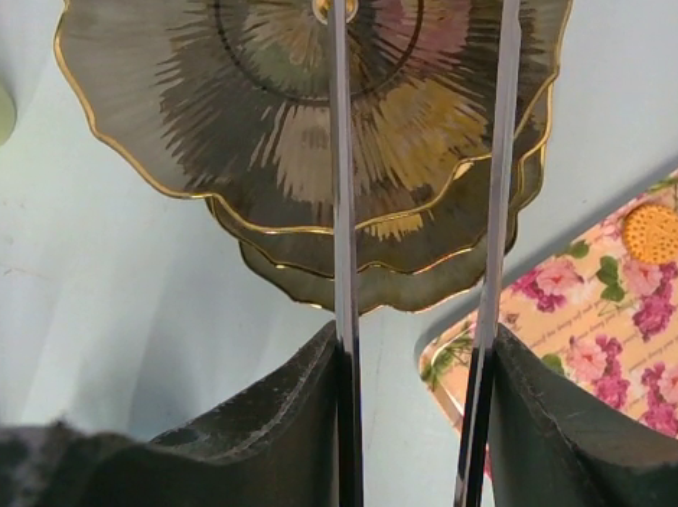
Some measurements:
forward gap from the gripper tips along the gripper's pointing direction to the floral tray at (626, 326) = 0.162 m
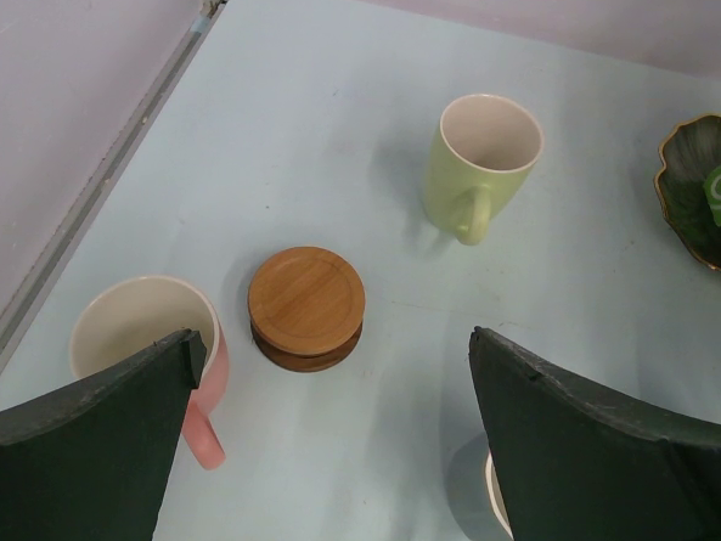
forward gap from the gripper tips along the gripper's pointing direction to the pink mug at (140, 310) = 0.097 m
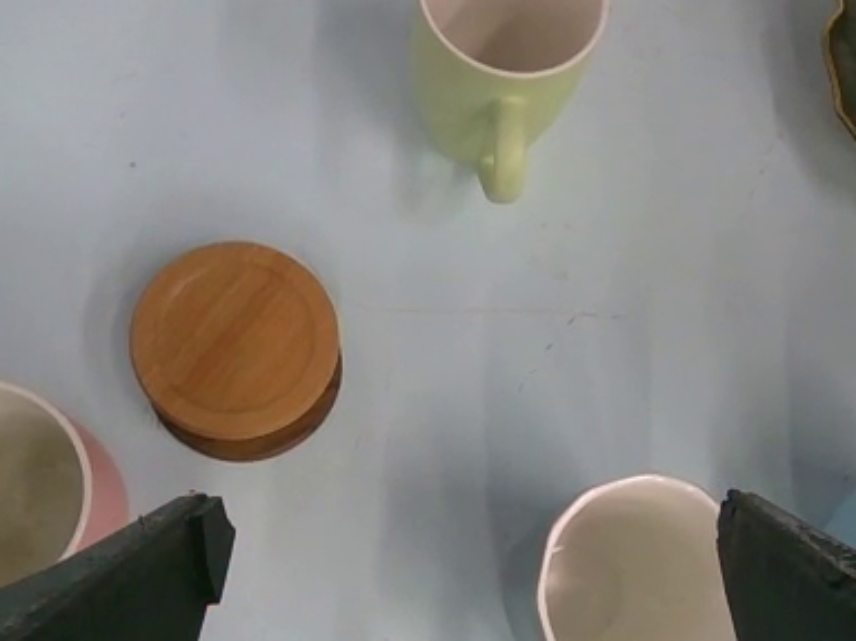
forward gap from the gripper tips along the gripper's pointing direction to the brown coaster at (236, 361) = 0.180 m
